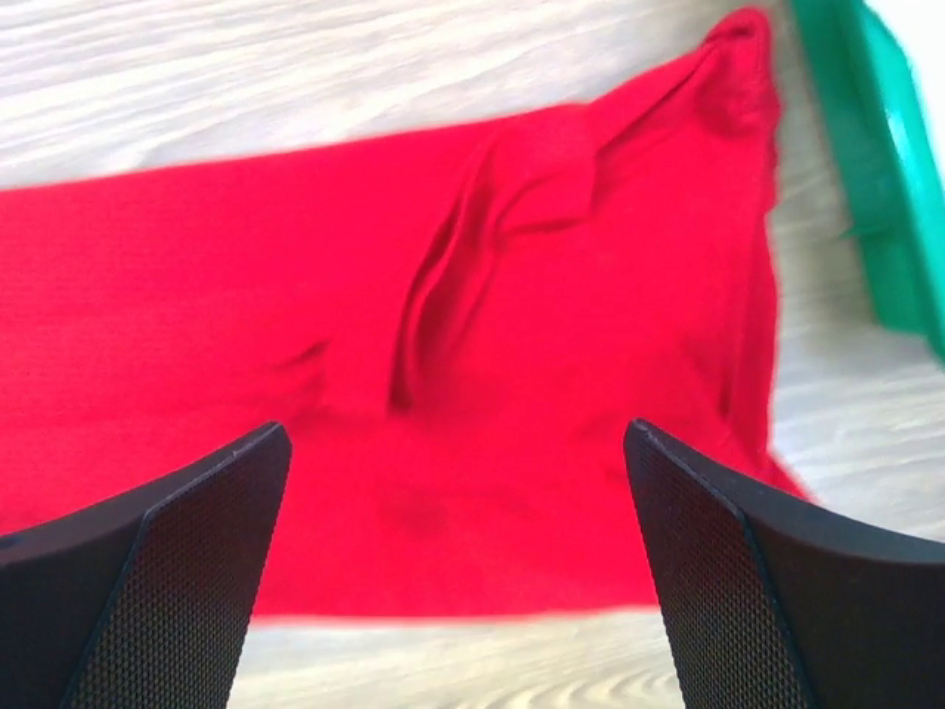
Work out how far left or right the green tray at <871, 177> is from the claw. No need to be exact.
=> 161 mm right
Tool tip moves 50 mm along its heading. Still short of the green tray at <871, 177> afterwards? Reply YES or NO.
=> YES
